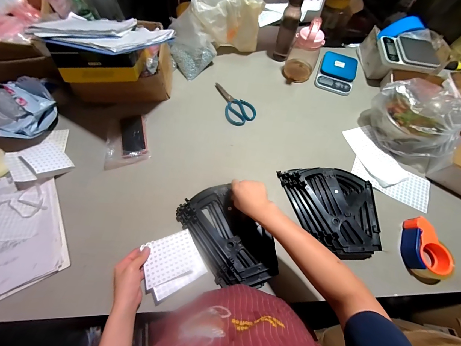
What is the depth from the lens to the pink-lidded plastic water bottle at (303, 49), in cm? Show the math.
Opposite edges: (319, 17), (292, 82)
True size across the line of sight ≈ 26.5 cm
Apparent size = sqrt((319 - 292)^2 + (82 - 17)^2) = 70 px
Focal length ≈ 190 px
Distance from the camera = focal length * true size / apparent size = 190 * 26.5 / 70 = 71.9 cm
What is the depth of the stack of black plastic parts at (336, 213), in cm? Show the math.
Opposite edges: (281, 185), (371, 185)
True size across the line of sight ≈ 26.2 cm
Apparent size = 371 - 281 = 90 px
Distance from the camera = focal length * true size / apparent size = 190 * 26.2 / 90 = 55.3 cm
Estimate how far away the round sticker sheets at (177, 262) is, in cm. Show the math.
Opposite edges: (146, 292), (204, 264)
True size across the line of sight ≈ 16.1 cm
Apparent size = sqrt((204 - 146)^2 + (292 - 264)^2) = 64 px
Distance from the camera = focal length * true size / apparent size = 190 * 16.1 / 64 = 47.8 cm
